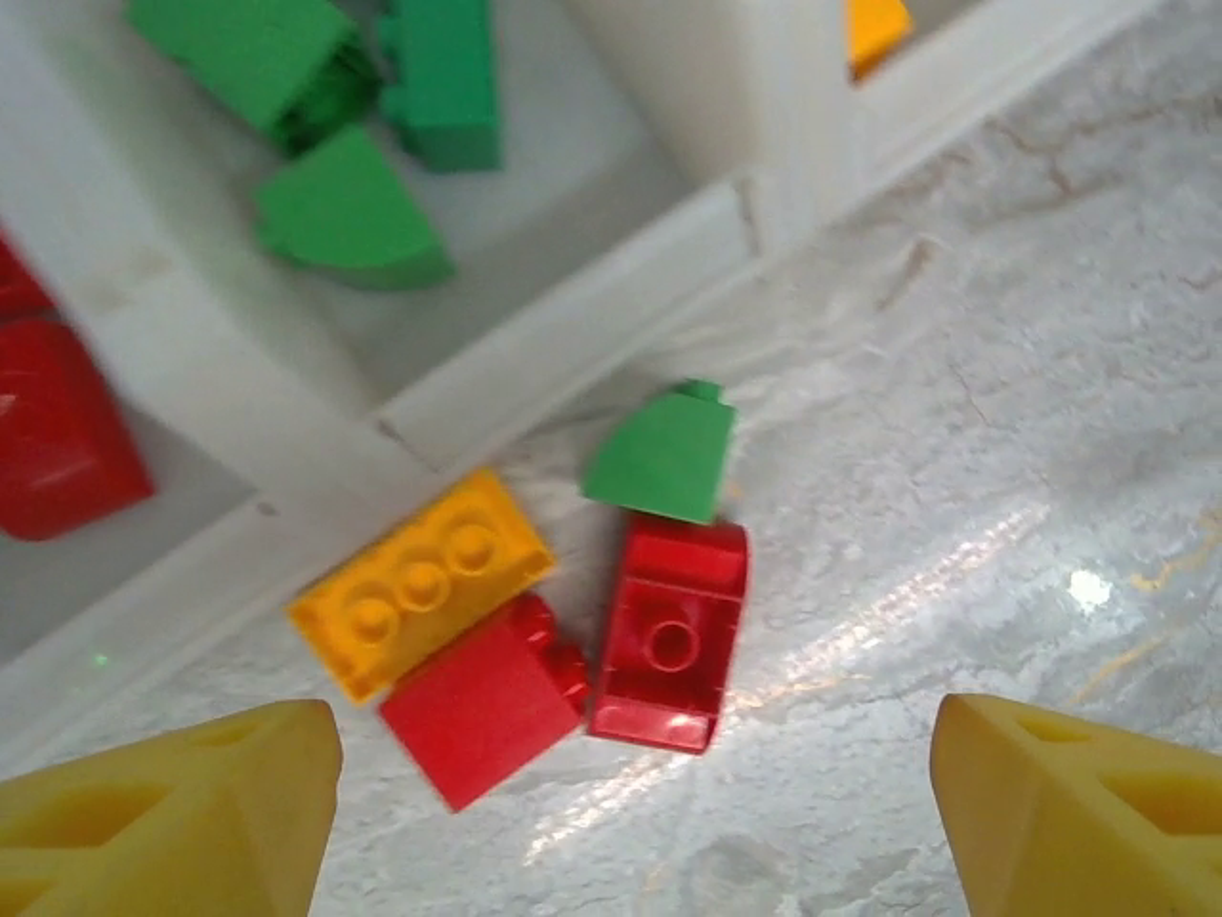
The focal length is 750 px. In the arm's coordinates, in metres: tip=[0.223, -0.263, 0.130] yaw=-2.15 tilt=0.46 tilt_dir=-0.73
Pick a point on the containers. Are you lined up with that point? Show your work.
Containers: pixel (573, 335)
Spot straight below the gripper: (599, 589)
Gap right in the image ≈ -0.007 m
Gap up in the image ≈ 0.064 m
Image right, in the arm's axes = (cos(yaw), sin(yaw)) = (cos(-2.15), sin(-2.15)) = (-0.547, -0.837)
Image up, in the arm's axes = (-sin(yaw), cos(yaw)) = (0.837, -0.547)
Move = gap right × image right + gap up × image up = -0.007 × (-0.547, -0.837) + 0.064 × (0.837, -0.547) = (0.057, -0.029) m
New position = tip + move = (0.223, -0.263) + (0.057, -0.029) = (0.280, -0.292) m
Distance to move = √(0.057² + (-0.029)²) = 0.064 m
Lined up (within 0.02 m)? 0.064 ≥ 0.02, so no
